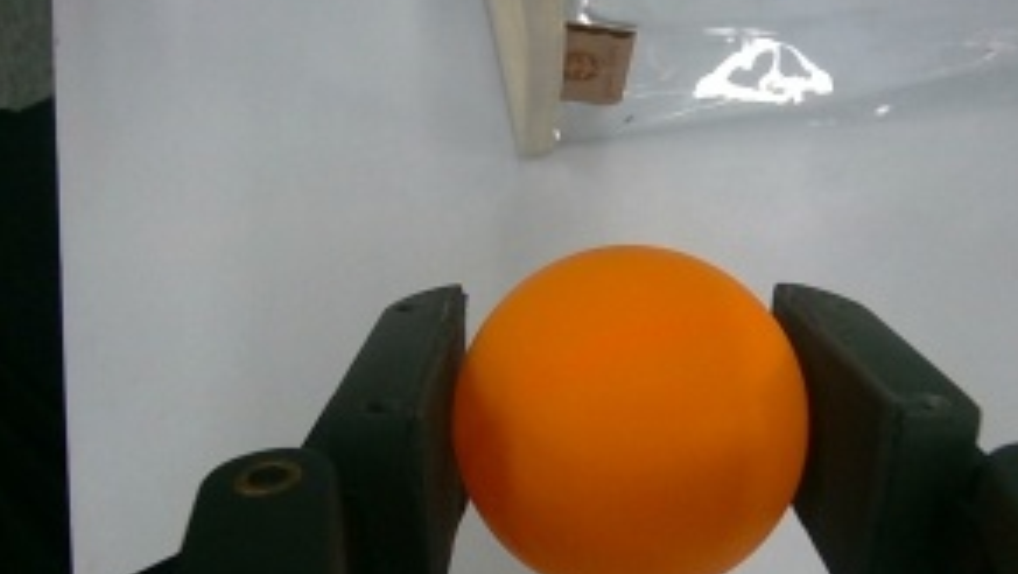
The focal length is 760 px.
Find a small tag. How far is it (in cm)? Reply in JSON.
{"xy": [589, 54], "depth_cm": 19.2}
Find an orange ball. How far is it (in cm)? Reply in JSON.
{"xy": [627, 421], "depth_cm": 8.6}
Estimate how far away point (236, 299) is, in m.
0.25
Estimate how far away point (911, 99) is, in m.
0.23
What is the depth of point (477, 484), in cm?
9.3
